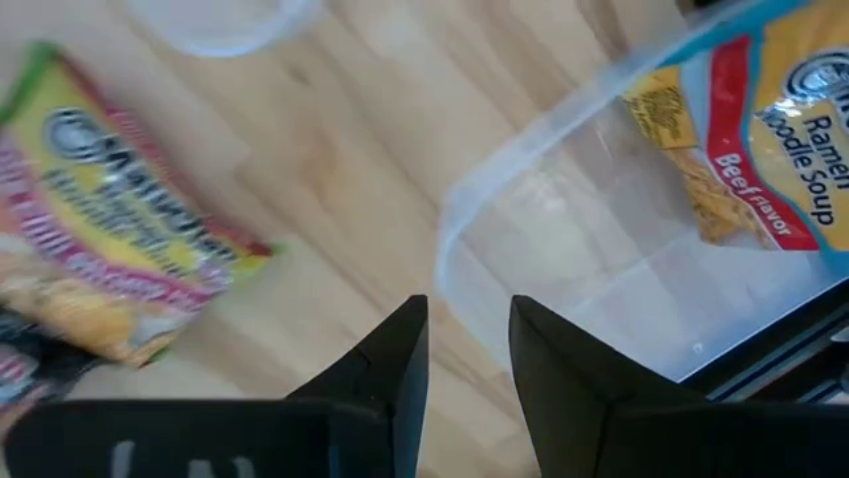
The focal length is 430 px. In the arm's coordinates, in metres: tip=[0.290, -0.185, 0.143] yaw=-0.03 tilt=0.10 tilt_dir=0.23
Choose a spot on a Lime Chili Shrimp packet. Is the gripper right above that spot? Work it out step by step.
Lime Chili Shrimp packet: at (120, 256)
Going straight down, the gripper lands at: (425, 189)
Offset right in the picture ≈ -0.149 m
Offset up in the picture ≈ -0.020 m
Picture right, in the arm's axes = (cos(yaw), sin(yaw)) = (cos(-0.03), sin(-0.03)) = (1.000, -0.030)
Picture up, in the arm's axes = (-sin(yaw), cos(yaw)) = (0.030, 1.000)
Move = offset right · picture right + offset up · picture up = -0.149 · (1.000, -0.030) + (-0.020) · (0.030, 1.000) = (-0.150, -0.016) m
Goal = tip + move = (0.290, -0.185) + (-0.150, -0.016) = (0.140, -0.201) m
Distance to move = √((-0.150)² + (-0.016)²) = 0.151 m
Lined up (within 0.02 m)? 0.151 ≥ 0.02, so no
